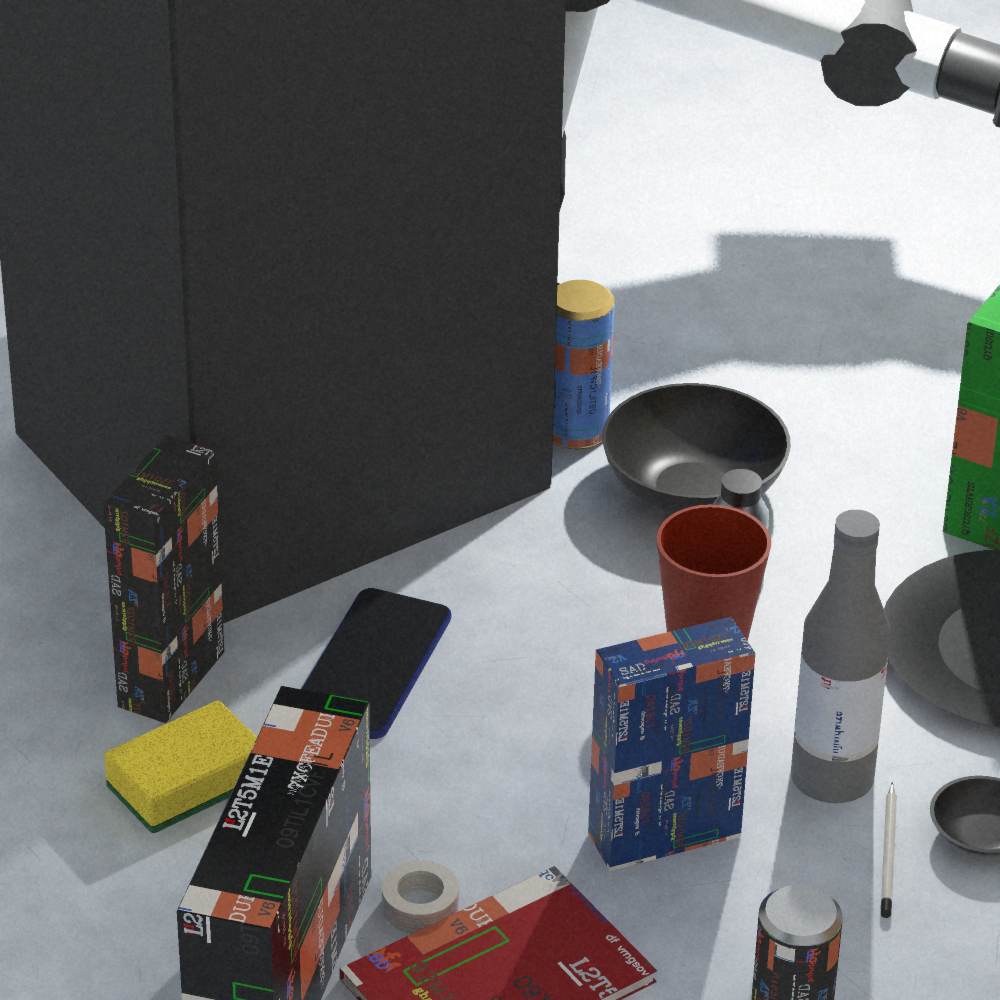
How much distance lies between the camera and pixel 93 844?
245.2cm

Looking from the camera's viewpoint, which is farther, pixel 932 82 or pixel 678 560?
pixel 932 82

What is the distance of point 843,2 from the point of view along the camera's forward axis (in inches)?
110.71

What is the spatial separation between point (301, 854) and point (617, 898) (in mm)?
294

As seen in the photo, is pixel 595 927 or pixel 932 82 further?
pixel 932 82

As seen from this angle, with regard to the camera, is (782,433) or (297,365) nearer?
(297,365)

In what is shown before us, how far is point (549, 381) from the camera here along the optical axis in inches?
106.52

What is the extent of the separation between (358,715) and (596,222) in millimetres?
861

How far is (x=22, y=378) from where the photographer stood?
2763mm

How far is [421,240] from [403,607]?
28.7 cm

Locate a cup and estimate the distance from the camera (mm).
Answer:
(711,565), 2625 mm

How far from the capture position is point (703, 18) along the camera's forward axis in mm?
2760

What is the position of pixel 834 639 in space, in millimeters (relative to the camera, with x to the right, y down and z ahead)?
(229, 95, 2408)

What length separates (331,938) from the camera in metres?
2.337

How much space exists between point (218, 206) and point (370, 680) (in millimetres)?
385

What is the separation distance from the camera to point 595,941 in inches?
93.28

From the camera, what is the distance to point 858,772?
2.482m

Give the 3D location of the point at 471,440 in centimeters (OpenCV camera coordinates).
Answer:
(-2.2, -4.6, 269.0)
